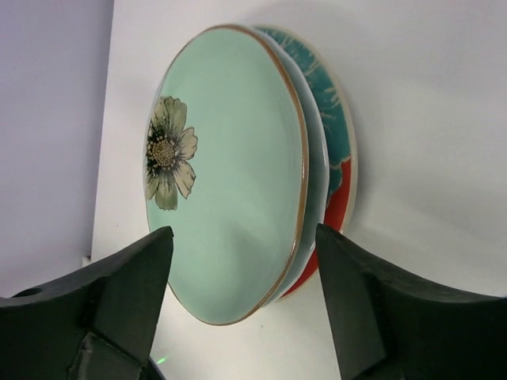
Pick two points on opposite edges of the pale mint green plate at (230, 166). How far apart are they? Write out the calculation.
Physical size ≈ 17.9 cm
Edges: (226, 25), (226, 324)
Size in the image = 324 − 25 = 299 px
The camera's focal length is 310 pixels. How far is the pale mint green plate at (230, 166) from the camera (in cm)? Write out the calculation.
Distance = focal length × physical size ÷ size in the image = 310 × 17.9 ÷ 299 = 18.6 cm
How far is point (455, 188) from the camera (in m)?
0.167
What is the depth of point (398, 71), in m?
0.186
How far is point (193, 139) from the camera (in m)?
0.233
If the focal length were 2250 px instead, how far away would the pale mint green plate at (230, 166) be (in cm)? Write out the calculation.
Distance = focal length × physical size ÷ size in the image = 2250 × 17.9 ÷ 299 = 134.7 cm
